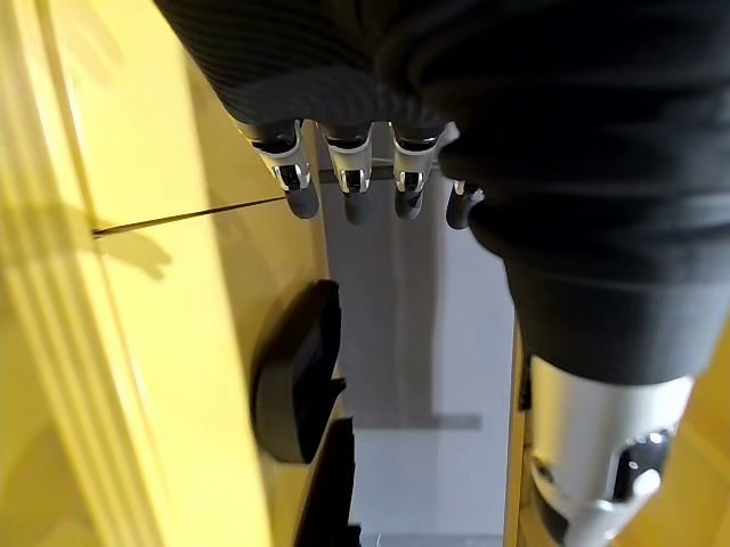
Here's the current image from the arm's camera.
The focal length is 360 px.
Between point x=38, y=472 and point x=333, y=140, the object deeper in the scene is point x=38, y=472.
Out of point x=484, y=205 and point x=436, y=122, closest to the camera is point x=484, y=205.
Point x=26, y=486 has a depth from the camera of 17.2 centimeters.
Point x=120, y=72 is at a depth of 15.8 centimeters.
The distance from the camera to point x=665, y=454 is 6.3 centimeters.
